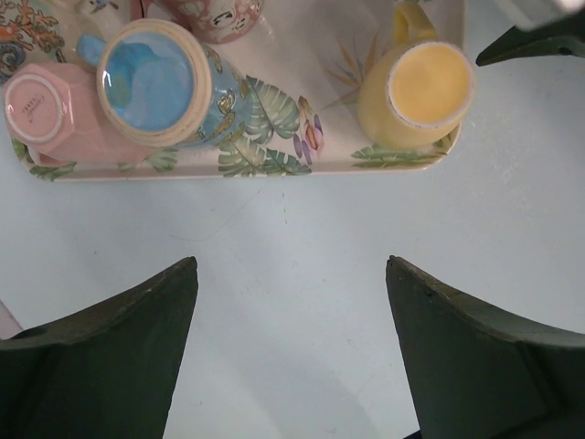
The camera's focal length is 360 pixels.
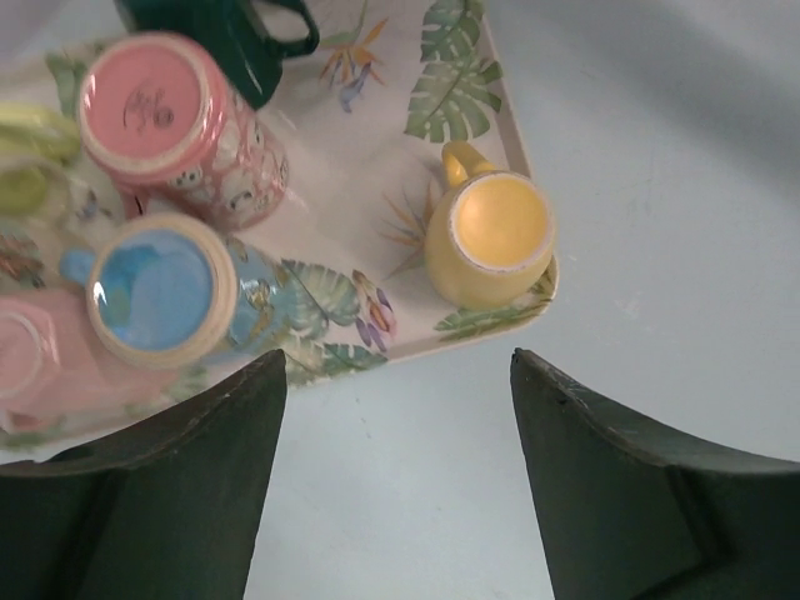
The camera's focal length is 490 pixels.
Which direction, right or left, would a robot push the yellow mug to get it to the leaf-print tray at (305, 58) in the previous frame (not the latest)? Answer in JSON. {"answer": "left"}
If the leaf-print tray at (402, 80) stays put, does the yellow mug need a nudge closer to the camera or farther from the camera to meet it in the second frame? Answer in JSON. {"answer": "farther"}
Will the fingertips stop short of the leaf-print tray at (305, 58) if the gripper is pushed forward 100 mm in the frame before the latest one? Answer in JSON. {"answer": true}
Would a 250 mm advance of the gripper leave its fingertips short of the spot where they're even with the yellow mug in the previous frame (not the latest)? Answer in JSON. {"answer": false}
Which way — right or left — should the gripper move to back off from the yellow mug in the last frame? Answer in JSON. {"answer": "left"}
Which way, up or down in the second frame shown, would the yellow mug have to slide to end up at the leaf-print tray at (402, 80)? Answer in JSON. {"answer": "up"}
